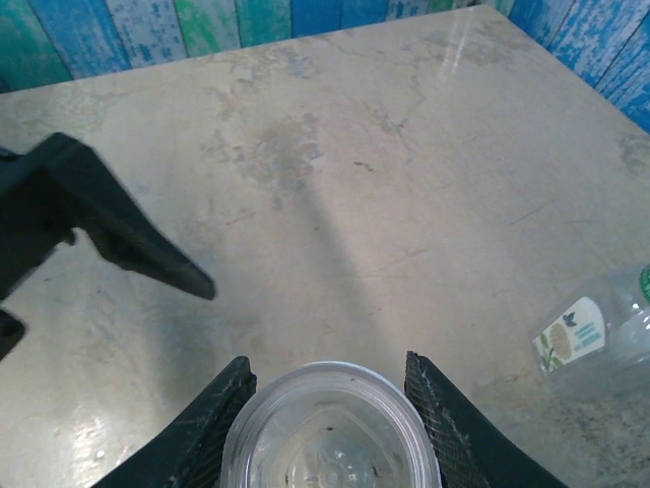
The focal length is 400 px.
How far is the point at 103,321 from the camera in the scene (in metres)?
0.32

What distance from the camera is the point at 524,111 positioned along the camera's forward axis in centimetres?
47.5

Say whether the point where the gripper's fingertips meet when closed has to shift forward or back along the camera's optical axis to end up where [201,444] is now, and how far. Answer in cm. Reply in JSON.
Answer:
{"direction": "back", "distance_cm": 3.6}

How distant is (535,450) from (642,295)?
5.19 inches

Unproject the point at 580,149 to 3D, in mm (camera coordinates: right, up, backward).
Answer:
(285, 102, -440)

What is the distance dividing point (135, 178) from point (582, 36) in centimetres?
58.3

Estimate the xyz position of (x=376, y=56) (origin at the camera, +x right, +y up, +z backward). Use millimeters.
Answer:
(69, 248, -532)

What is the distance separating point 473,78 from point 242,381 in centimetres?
53.3

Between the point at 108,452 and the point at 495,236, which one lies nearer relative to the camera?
the point at 108,452

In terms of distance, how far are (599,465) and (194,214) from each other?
14.74 inches

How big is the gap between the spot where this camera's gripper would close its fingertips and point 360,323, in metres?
0.23

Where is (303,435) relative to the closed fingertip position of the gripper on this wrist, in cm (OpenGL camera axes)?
(-0.6, -0.8, 1.2)

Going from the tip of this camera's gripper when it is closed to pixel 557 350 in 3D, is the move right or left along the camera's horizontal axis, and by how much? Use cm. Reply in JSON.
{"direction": "right", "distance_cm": 15.9}

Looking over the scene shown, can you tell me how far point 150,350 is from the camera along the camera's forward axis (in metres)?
0.30

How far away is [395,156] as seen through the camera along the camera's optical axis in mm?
427

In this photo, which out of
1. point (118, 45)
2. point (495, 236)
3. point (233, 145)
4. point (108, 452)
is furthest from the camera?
point (118, 45)

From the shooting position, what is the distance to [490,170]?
0.42 meters

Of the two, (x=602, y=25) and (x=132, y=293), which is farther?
(x=602, y=25)

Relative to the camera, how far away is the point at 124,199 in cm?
15.9

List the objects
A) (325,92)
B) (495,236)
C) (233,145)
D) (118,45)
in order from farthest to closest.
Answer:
(118,45) > (325,92) > (233,145) > (495,236)

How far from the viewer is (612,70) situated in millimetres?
495

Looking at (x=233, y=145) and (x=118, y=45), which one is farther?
(x=118, y=45)

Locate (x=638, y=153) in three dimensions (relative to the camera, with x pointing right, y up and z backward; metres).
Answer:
(0.350, 0.099, -0.440)

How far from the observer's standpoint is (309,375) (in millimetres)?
85

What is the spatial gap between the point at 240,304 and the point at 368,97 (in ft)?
0.99

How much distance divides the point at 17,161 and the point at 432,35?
1.846 feet

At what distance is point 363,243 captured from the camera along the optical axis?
364 millimetres
